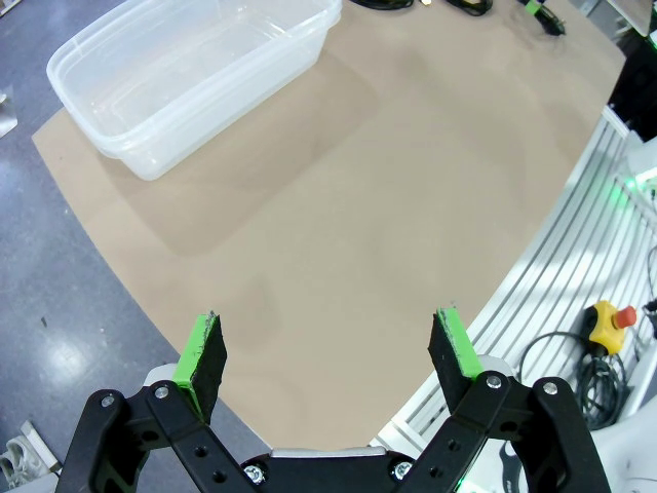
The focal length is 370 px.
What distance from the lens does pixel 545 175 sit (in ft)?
1.60

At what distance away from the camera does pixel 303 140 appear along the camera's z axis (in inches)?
17.45

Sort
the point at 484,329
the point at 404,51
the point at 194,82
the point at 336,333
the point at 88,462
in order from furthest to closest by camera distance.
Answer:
the point at 484,329 → the point at 404,51 → the point at 194,82 → the point at 336,333 → the point at 88,462

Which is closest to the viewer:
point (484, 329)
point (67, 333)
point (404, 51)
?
point (404, 51)

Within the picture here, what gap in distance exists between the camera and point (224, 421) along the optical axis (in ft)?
3.42

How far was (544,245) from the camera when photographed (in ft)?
2.04

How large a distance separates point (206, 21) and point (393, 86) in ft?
0.97

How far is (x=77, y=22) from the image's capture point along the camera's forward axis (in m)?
1.55

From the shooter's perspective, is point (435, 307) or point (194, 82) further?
point (194, 82)

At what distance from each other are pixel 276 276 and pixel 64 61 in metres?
0.37

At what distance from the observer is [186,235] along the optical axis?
1.282 feet

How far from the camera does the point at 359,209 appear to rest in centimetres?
42.7

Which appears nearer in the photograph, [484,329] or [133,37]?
[133,37]

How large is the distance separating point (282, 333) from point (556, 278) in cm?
52.9

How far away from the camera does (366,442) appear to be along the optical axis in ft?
1.17

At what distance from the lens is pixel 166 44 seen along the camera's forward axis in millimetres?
438

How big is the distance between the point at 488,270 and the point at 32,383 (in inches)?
60.66

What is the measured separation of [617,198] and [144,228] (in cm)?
95.7

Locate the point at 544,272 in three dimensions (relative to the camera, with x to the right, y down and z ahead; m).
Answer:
(0.400, 0.037, 0.606)

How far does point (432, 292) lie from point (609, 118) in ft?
2.85

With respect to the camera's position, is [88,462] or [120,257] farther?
[120,257]

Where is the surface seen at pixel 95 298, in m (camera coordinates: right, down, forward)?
(-0.850, 0.169, 1.182)

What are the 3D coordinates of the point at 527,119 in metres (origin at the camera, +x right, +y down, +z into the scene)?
(0.321, -0.213, 0.514)
